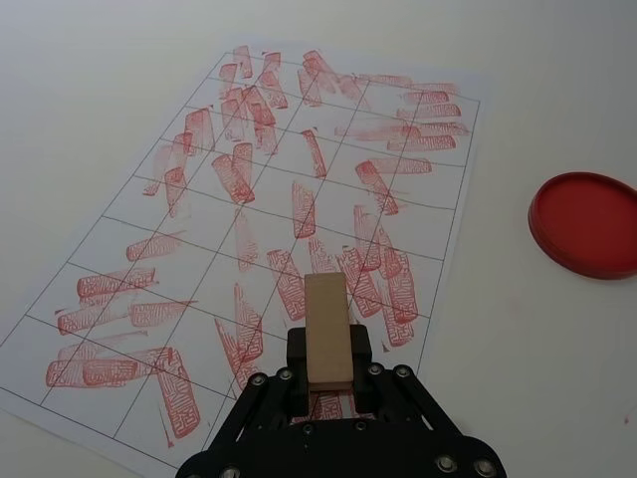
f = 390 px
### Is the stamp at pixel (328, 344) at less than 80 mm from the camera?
No.

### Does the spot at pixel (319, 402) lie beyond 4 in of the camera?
Yes.

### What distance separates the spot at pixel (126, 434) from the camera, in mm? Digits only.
174

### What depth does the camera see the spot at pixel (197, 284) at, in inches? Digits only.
8.2

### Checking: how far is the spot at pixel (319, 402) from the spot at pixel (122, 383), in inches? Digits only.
3.7

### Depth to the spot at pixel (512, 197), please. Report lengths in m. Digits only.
0.231

